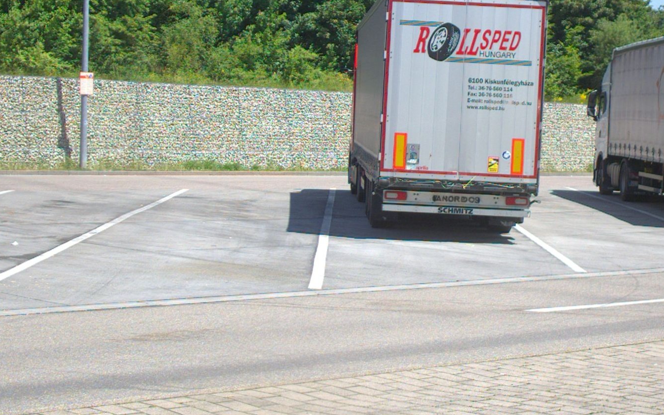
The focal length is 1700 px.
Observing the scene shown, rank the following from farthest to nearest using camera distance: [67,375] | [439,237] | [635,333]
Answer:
[439,237] → [635,333] → [67,375]

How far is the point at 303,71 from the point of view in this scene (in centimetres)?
5825

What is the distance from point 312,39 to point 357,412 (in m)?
50.5

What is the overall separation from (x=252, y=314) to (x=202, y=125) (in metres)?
36.1

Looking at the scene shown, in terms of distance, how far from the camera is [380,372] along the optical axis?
37.4 ft

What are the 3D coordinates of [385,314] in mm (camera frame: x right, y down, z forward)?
(505, 997, 15924)

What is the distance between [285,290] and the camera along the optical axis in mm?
18699

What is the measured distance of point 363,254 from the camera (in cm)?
2373

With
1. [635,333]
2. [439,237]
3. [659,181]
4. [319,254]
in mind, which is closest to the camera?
[635,333]

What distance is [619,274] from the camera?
22.3 meters

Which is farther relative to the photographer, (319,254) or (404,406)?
(319,254)

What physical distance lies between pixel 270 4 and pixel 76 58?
29.0 feet

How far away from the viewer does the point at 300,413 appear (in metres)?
9.00

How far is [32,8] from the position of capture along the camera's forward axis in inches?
1972

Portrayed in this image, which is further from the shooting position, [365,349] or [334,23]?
[334,23]

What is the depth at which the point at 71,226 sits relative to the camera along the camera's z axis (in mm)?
26410

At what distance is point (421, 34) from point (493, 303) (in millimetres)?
9830

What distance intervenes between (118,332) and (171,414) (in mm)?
5429

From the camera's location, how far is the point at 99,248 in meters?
23.1

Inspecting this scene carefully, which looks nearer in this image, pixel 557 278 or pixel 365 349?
pixel 365 349

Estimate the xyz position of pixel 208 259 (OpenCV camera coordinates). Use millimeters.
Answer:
(-1618, 673, 22218)

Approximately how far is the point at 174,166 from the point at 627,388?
39.5 metres

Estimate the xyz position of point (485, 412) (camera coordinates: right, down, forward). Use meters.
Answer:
(0.83, 1.10, 9.16)
